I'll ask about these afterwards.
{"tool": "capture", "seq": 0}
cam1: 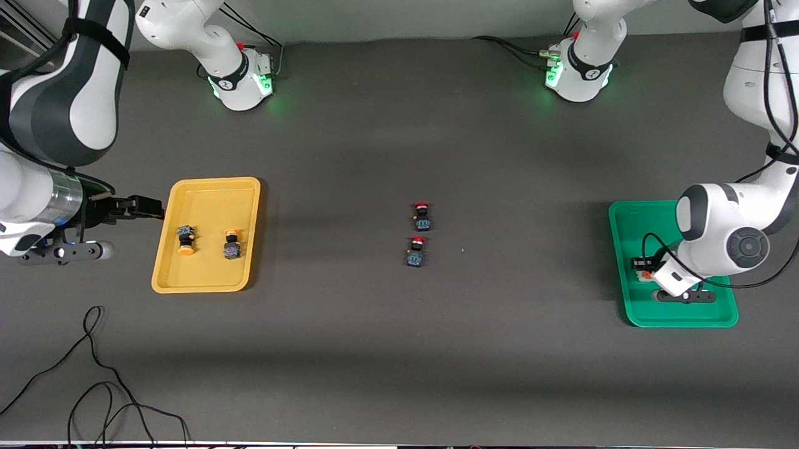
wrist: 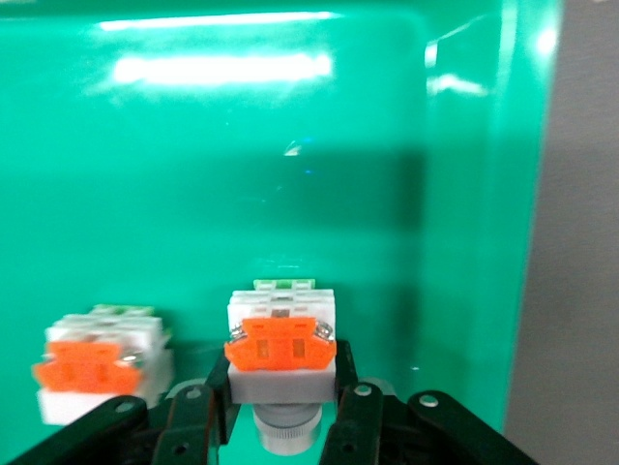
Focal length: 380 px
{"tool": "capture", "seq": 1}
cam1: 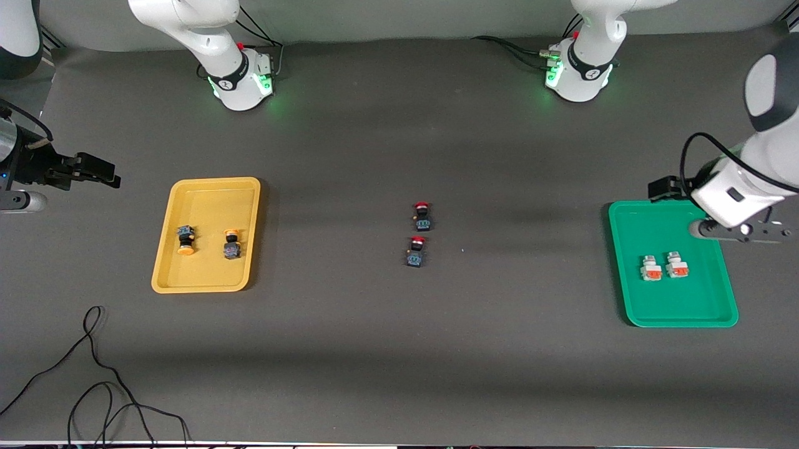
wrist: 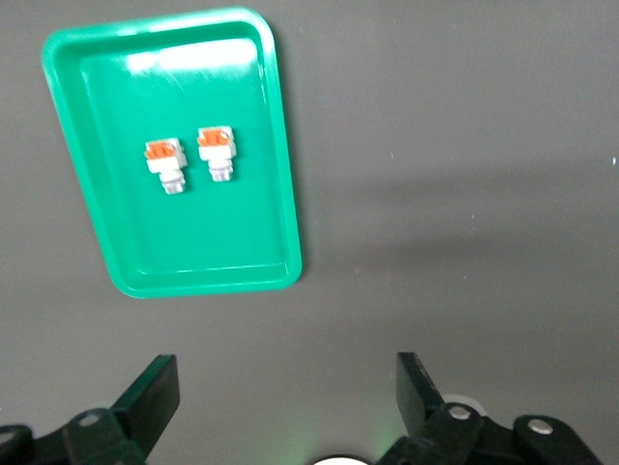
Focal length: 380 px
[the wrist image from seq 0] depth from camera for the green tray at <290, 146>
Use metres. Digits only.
0.135
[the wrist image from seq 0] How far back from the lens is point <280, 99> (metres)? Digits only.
0.130
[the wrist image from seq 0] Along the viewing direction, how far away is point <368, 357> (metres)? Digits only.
0.159
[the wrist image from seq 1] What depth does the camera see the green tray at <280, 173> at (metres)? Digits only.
0.448
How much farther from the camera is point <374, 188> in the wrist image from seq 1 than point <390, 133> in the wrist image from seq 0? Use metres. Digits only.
0.344
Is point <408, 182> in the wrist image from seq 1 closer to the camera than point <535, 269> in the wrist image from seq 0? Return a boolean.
False
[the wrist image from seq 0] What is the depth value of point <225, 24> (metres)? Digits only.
0.123
